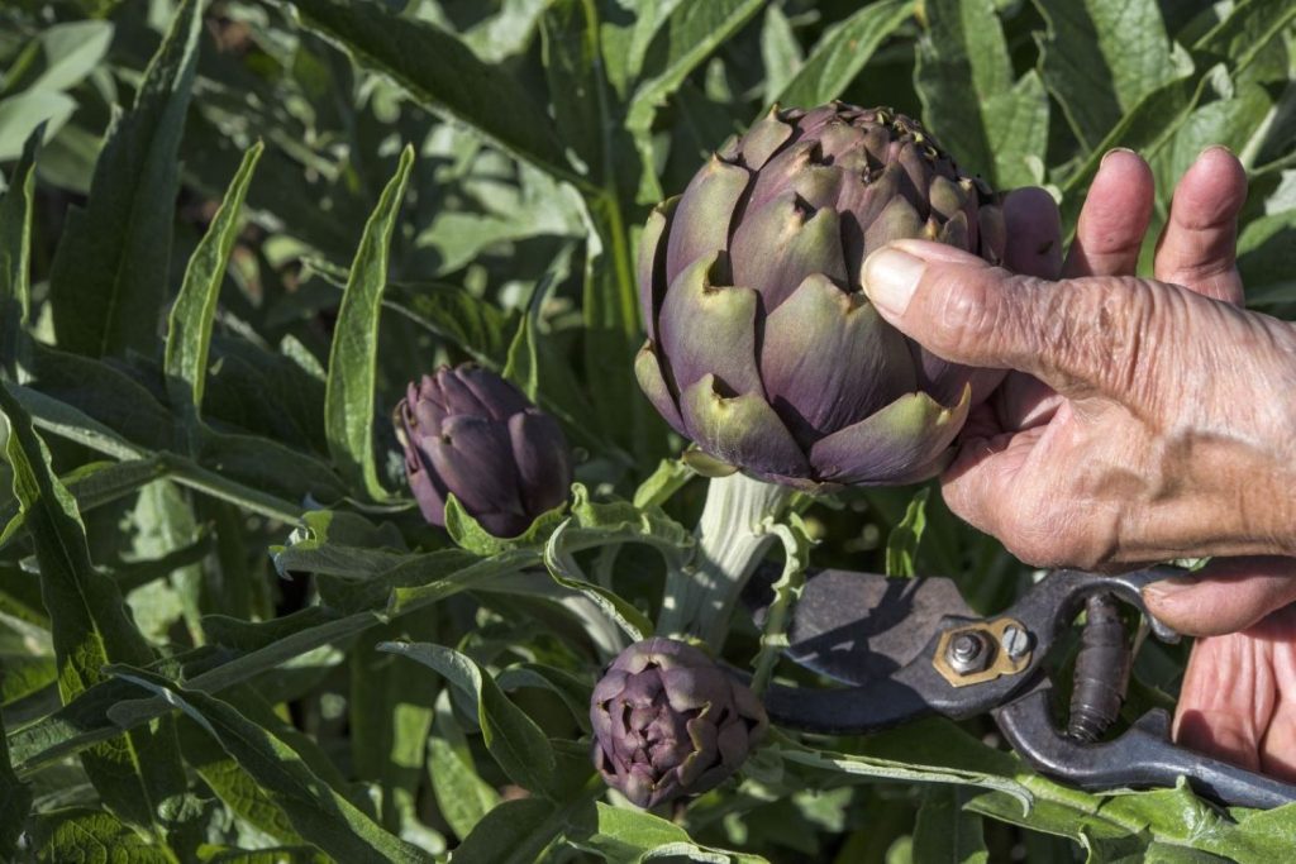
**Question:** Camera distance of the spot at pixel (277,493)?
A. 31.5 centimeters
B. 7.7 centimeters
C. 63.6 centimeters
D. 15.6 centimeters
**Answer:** C

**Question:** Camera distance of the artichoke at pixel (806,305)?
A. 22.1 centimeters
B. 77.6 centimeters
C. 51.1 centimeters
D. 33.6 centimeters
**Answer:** C

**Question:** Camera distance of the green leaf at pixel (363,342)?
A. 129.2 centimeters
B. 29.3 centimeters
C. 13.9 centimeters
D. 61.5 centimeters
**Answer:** D

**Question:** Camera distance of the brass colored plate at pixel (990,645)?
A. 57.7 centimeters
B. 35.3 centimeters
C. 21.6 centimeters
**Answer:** A

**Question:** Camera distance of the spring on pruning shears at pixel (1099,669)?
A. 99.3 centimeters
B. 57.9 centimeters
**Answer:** B

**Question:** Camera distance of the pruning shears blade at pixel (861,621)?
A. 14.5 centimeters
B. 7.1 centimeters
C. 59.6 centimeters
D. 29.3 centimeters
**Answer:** C

